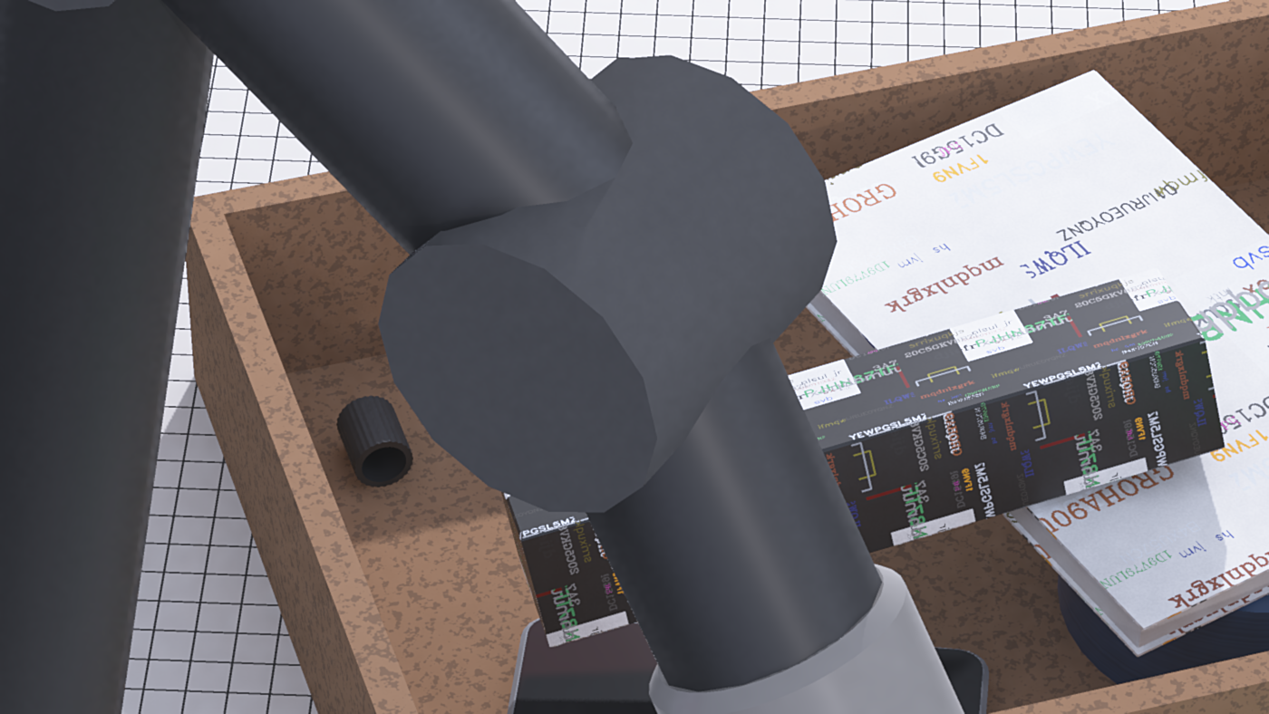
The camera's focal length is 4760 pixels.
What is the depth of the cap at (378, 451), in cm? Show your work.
Actual span ≈ 2.9 cm
Opposite edges: (357, 399), (391, 484)
Span in pixels = √((391 - 357)² + (484 - 399)²) = 92 px
Depth = focal length × actual span / span in pixels = 4760 × 2.9 / 92 = 150.0 cm
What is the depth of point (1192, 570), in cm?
140.1
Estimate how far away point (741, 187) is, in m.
0.804
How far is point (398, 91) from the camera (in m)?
0.781
